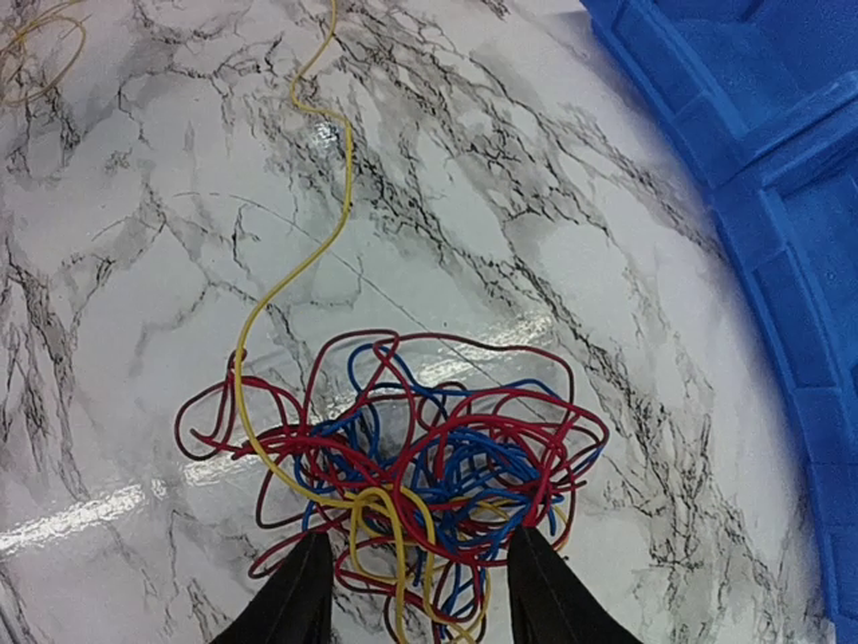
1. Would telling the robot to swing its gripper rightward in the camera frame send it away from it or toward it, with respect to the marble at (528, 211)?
toward it
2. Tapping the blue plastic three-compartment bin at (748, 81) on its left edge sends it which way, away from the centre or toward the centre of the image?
away from the centre
